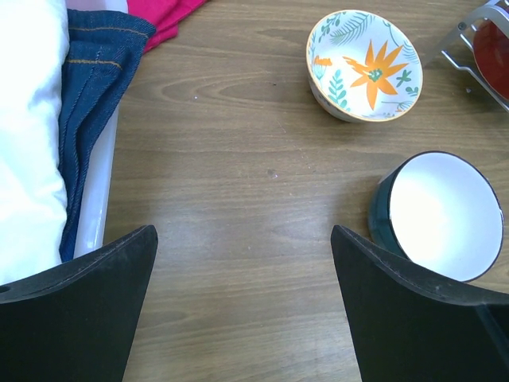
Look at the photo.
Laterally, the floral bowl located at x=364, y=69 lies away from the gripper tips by 13 cm right.
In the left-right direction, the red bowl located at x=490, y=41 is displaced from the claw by 24 cm right.
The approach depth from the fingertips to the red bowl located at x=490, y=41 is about 24 cm.
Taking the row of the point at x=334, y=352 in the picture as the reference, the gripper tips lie above it.
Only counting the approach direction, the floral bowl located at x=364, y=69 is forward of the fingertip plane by 24 cm.
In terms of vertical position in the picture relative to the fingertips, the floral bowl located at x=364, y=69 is further up.
